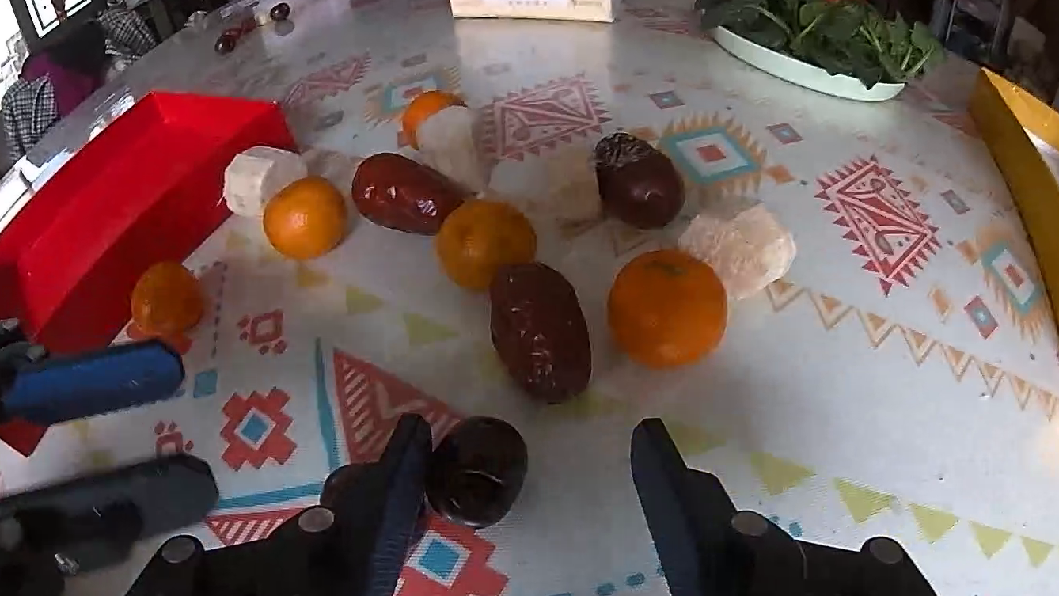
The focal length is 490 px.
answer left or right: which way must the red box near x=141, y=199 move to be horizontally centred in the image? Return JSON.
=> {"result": "right"}
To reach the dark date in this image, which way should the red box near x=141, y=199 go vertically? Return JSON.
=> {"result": "down"}
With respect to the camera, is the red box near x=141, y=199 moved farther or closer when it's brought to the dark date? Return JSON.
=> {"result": "closer"}
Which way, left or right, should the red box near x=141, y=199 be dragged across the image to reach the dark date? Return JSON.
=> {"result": "right"}
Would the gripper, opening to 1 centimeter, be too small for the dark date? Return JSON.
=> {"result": true}
